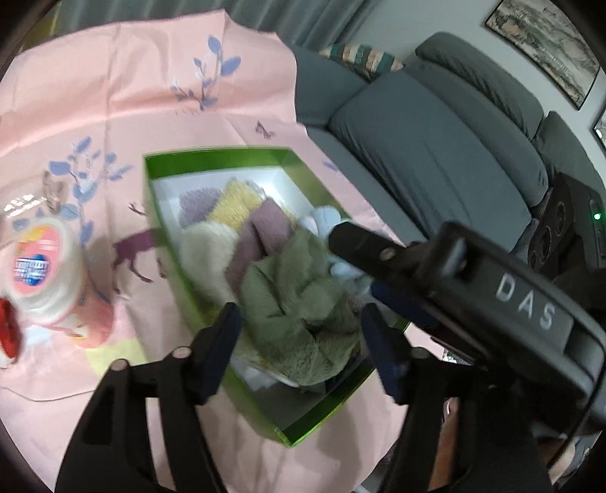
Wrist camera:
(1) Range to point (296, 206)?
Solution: approx. 32.7 cm
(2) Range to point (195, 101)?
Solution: approx. 39.0 cm
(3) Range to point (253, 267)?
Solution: approx. 15.9 cm
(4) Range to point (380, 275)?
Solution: approx. 9.0 cm
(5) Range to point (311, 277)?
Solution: approx. 15.0 cm
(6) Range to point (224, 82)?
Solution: approx. 38.6 cm
